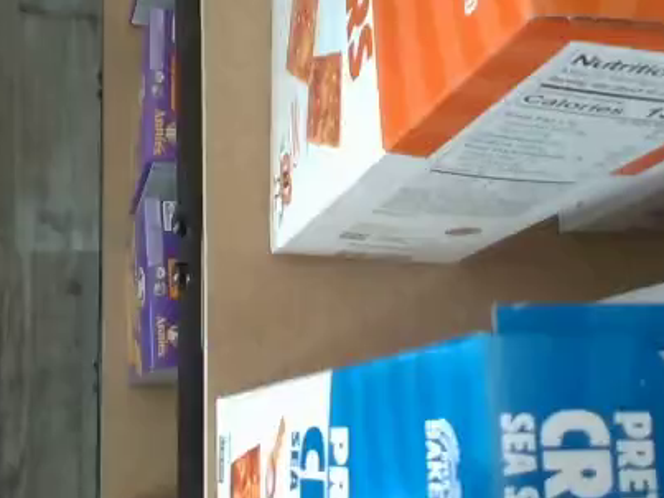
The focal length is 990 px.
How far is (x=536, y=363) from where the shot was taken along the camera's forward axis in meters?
0.148

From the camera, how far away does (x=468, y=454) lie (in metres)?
0.153

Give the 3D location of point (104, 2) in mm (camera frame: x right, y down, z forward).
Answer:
(-240, -261, 1062)

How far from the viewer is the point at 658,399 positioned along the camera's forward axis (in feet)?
0.500

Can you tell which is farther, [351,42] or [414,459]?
[351,42]

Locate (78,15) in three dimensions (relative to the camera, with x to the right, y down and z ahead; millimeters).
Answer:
(-280, -258, 1112)

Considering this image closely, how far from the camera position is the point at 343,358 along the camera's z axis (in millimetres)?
359

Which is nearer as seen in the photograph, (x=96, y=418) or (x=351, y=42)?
(x=351, y=42)

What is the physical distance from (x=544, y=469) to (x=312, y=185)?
0.171 m

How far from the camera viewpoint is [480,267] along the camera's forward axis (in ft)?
1.251

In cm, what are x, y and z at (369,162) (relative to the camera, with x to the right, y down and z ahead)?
(1.0, -2.2, 25.1)

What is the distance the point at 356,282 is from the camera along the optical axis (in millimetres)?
367

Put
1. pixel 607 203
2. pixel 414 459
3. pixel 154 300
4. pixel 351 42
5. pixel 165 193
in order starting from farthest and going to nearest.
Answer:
pixel 165 193
pixel 154 300
pixel 607 203
pixel 351 42
pixel 414 459

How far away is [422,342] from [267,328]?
58 mm

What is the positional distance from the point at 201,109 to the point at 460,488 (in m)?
0.257

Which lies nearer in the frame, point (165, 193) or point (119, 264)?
point (165, 193)

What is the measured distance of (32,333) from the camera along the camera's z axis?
103.1cm

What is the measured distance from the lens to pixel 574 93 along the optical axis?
0.198m

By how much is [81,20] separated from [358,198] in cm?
90.8

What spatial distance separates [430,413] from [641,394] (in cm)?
3.5

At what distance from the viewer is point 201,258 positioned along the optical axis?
0.381 meters

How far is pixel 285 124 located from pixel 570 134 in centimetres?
13.8

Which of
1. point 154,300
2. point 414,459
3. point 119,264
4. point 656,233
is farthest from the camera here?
point 119,264
